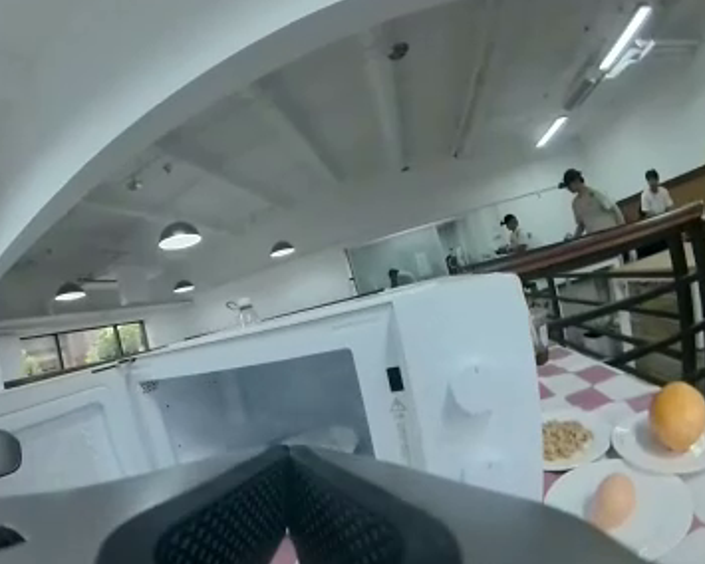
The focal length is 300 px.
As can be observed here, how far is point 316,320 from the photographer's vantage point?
0.872 feet

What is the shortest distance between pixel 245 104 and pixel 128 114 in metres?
1.456

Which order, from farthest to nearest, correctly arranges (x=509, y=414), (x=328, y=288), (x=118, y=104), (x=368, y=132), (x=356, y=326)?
(x=328, y=288)
(x=368, y=132)
(x=118, y=104)
(x=356, y=326)
(x=509, y=414)

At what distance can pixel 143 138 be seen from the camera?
1268 mm

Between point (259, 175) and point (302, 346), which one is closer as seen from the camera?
point (302, 346)

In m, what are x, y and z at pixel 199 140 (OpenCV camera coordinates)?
(-1.497, -1.476, 2.625)

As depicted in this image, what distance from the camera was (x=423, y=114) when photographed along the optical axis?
3.237 meters

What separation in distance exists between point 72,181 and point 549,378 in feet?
7.689

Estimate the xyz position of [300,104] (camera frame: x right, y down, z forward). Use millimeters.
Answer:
(-441, -1721, 2635)

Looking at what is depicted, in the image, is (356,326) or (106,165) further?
(106,165)

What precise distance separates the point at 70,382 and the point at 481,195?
474.8 centimetres

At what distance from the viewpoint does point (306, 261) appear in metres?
4.543

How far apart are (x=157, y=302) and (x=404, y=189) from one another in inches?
176.73

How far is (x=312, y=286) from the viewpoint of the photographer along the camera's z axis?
14.951 ft

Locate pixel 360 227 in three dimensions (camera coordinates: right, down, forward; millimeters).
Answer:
(127, -805, 4436)

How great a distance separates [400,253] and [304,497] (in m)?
4.399

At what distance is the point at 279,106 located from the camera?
8.423 feet

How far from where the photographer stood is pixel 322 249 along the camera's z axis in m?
4.508

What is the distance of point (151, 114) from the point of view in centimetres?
115.4

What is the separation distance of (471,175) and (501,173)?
448 millimetres

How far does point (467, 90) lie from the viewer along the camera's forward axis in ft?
9.759

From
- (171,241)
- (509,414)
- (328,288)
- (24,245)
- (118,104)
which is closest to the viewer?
(509,414)

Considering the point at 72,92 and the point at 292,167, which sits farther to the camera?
the point at 292,167
